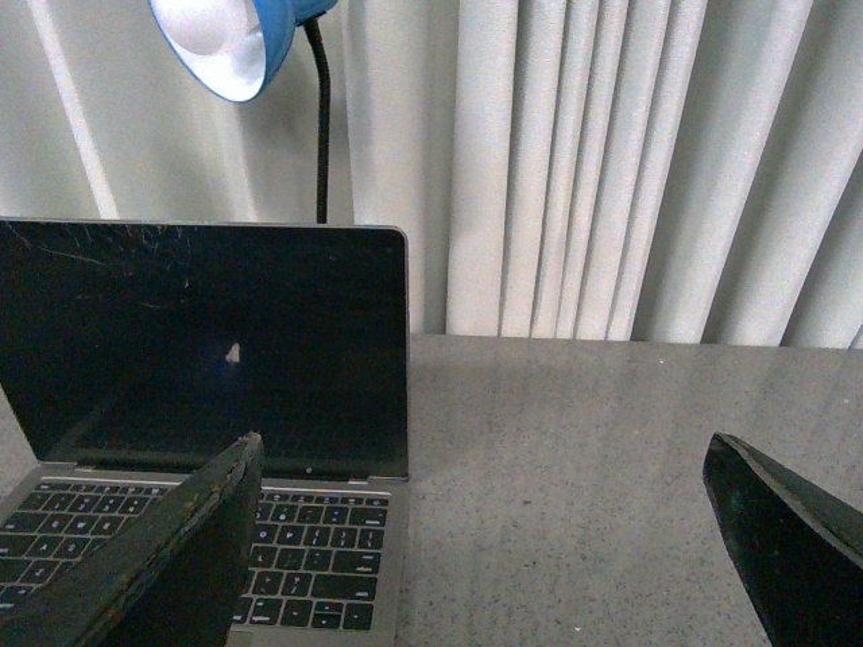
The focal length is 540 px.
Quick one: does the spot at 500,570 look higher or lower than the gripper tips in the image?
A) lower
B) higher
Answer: A
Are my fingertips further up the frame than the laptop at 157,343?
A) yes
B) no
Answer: B
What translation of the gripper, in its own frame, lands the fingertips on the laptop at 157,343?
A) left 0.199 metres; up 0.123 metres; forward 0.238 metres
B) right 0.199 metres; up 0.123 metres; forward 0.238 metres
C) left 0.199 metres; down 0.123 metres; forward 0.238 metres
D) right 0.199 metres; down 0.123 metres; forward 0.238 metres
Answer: C
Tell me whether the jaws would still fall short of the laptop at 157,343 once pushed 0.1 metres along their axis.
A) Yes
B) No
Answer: A
